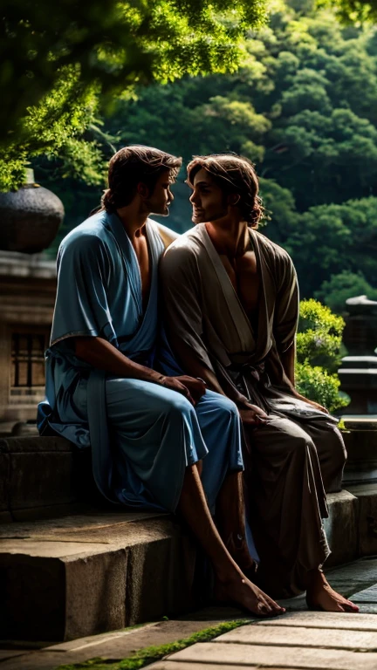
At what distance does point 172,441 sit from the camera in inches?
185

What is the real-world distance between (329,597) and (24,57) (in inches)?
112

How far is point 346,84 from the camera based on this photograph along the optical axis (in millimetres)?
35312

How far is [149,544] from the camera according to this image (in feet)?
14.6

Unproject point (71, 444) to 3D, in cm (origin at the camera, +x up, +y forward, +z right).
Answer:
(-45, 499, -47)

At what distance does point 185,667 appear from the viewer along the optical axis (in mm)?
3477

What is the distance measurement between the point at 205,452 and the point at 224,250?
1.16 meters

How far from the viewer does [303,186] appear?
34.4m

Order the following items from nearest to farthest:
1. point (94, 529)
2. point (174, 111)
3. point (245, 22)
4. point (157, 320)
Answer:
point (94, 529) → point (157, 320) → point (245, 22) → point (174, 111)

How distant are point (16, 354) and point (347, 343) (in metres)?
3.93

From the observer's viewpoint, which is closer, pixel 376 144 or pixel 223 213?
pixel 223 213

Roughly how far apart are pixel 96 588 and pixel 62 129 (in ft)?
22.8

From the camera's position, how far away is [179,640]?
3.85 meters

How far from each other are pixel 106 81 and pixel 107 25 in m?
0.13

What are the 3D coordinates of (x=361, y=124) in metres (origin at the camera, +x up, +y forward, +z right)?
(5.89, 34.25, 4.84)

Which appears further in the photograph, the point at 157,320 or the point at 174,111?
the point at 174,111

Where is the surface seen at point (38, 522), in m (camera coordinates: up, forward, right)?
(-0.72, 4.69, -0.57)

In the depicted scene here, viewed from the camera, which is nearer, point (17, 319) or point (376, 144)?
point (17, 319)

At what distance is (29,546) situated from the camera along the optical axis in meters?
4.08

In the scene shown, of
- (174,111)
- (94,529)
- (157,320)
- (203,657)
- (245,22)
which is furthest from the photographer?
(174,111)

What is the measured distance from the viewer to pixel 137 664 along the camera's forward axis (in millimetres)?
3520

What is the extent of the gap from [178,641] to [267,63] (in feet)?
103

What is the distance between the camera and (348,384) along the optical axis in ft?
45.6
